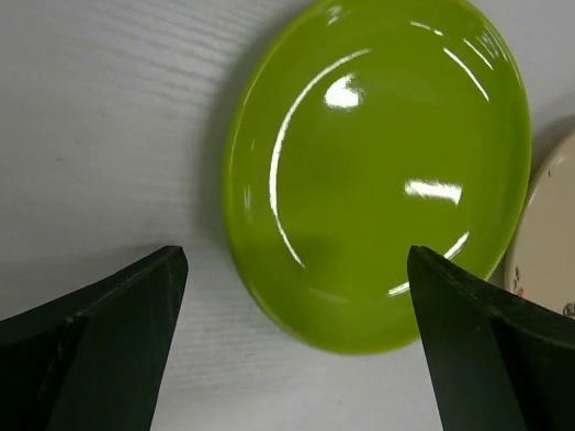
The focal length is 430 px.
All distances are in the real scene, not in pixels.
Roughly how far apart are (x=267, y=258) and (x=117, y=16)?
0.306 feet

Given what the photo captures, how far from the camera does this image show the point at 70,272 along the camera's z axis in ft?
0.474

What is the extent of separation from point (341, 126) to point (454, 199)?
71 mm

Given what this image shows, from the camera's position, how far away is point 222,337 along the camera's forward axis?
0.566 feet

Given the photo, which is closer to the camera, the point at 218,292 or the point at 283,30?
the point at 283,30

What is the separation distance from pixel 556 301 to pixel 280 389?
0.603 feet

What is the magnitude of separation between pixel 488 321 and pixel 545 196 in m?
0.179

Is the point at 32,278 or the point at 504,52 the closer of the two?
the point at 32,278

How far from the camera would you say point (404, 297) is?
0.197 metres

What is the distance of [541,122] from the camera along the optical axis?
0.220 metres

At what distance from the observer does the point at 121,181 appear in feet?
0.473

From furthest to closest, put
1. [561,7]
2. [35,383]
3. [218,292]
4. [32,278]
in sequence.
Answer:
[561,7], [218,292], [32,278], [35,383]

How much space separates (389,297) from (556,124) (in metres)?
0.137

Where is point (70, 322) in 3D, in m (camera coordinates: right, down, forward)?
(-0.042, 0.021, 0.085)

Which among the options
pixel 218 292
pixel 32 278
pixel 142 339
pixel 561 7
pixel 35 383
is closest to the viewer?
pixel 35 383

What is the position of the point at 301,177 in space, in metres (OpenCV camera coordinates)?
(0.005, -0.015, 0.163)

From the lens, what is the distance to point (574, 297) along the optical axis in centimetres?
26.3

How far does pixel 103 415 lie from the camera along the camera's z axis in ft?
0.311

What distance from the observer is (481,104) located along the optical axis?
186mm

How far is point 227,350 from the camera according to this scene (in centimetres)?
17.5

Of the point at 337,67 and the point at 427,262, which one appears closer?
the point at 427,262

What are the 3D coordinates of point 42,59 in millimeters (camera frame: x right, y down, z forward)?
(-72, -46, 128)

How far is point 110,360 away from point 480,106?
0.571ft
